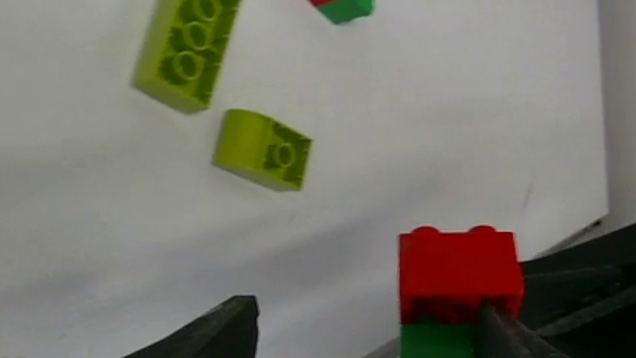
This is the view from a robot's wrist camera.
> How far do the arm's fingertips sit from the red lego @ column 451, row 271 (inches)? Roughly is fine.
1 in, roughly.
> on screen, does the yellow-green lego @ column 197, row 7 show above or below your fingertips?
The yellow-green lego @ column 197, row 7 appears above the fingertips in the picture.
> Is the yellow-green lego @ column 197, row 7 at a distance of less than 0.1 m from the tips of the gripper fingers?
No.
